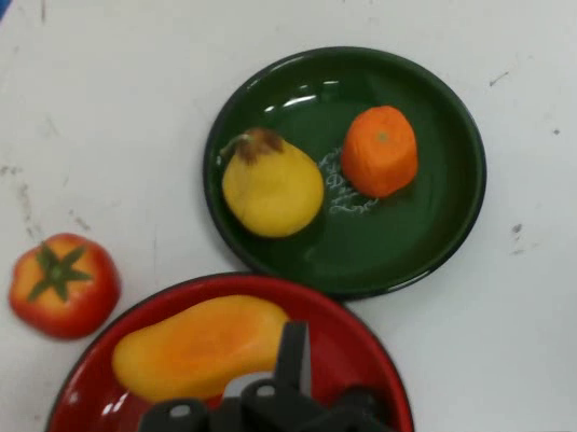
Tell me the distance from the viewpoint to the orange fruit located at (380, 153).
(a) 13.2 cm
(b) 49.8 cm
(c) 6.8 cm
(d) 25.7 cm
b
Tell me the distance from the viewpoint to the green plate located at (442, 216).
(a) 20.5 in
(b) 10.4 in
a
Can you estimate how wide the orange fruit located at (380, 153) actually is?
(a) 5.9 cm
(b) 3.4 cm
a
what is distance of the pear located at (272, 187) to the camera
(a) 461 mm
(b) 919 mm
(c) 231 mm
a
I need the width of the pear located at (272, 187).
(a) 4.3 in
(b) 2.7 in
b
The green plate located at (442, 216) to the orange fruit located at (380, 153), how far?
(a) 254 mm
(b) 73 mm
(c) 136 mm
b
